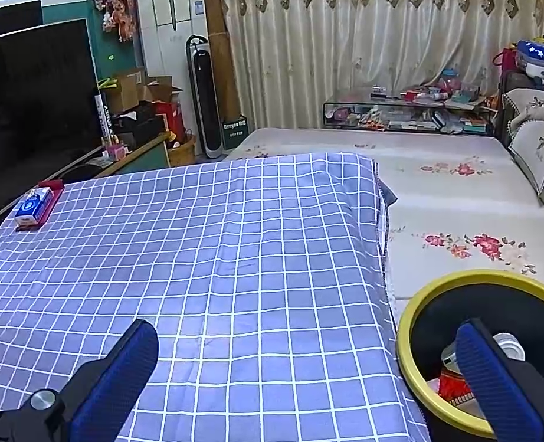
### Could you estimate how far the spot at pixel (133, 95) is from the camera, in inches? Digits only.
83.6

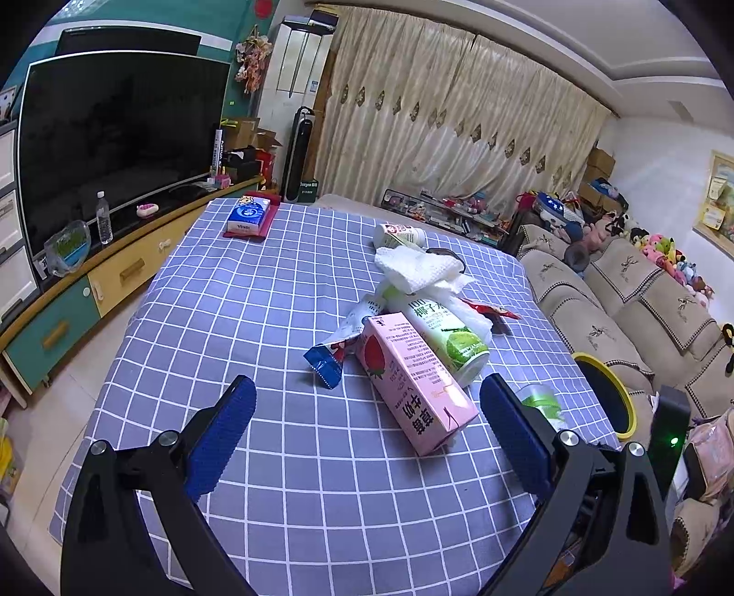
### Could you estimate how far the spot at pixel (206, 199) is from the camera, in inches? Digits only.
55.5

